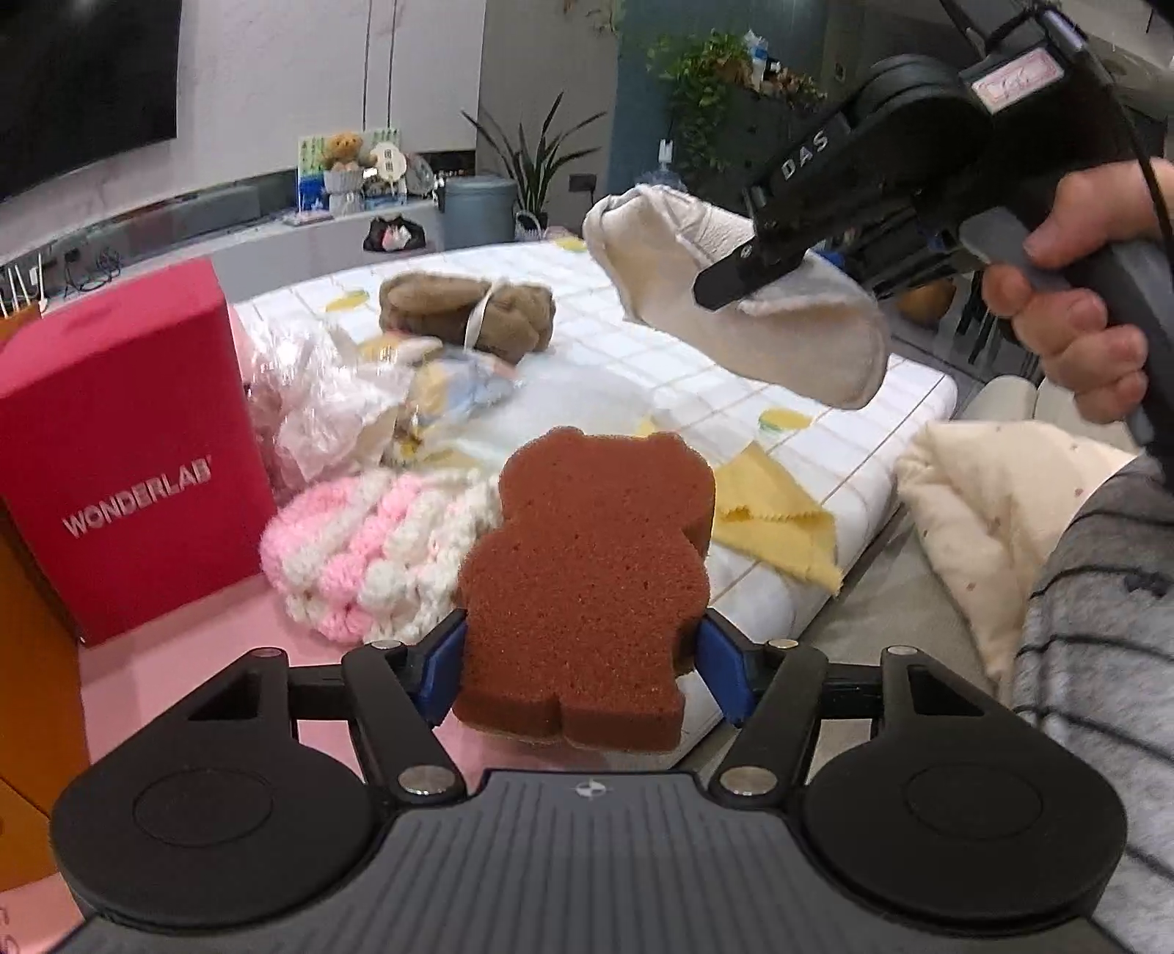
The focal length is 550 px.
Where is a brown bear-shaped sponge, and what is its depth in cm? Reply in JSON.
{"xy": [588, 581], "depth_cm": 13.0}
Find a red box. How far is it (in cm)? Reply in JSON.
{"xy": [123, 456], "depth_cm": 14.3}
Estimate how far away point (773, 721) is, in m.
0.072
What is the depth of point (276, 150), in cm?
135.0
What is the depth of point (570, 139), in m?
2.109
